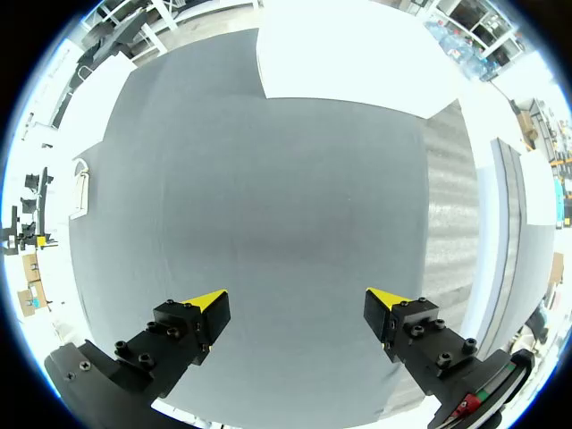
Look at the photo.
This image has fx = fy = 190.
Relative to the camera, the spot at (206, 188) sits at a depth of 13 inches.
Relative to the camera, the spot at (451, 225) sits at a depth of 13 inches.
Relative to the camera, the spot at (420, 182) sits at a depth of 13 inches.
